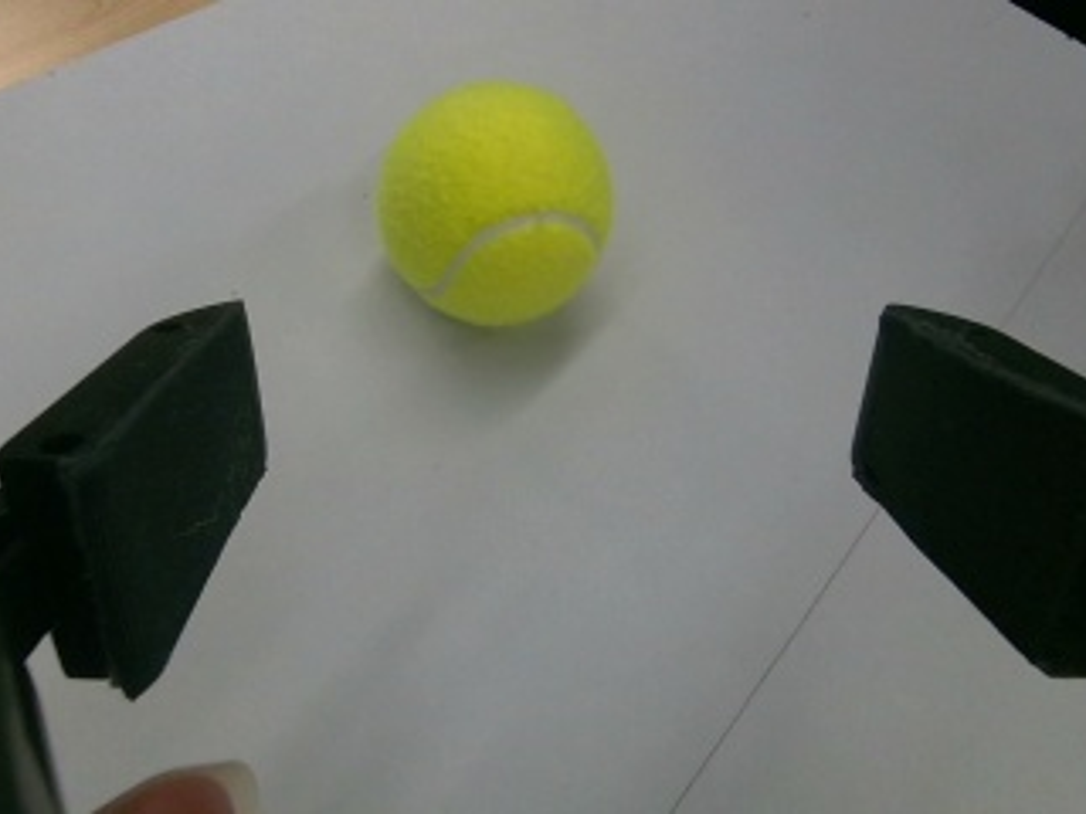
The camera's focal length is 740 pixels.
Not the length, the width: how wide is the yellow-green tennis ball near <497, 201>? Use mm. 62 mm
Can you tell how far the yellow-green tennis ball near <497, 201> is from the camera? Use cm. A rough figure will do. 18 cm
